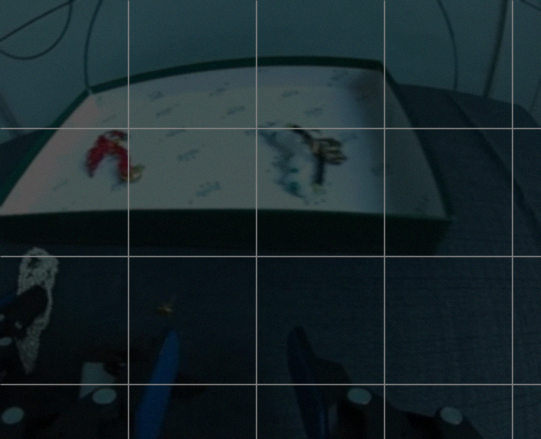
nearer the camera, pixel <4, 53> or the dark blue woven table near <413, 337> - the dark blue woven table near <413, 337>
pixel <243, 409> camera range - 12.4 cm
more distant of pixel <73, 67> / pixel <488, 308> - pixel <73, 67>
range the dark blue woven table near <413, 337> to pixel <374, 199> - 9.3 cm
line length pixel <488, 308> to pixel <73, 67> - 48.5 cm
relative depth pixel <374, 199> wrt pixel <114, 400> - 14.2 cm
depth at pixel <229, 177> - 22.3 cm
